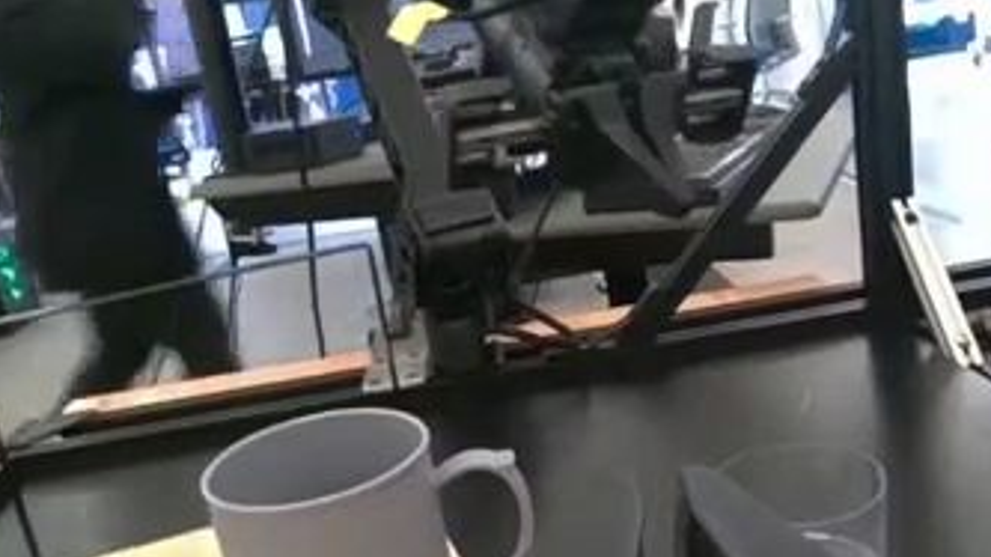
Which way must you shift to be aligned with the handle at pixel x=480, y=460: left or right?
Left

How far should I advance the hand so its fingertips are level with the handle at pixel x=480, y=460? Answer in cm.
24.1 centimeters

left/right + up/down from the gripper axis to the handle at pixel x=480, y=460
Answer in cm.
Left by 4.6 centimeters and down by 11.3 centimeters

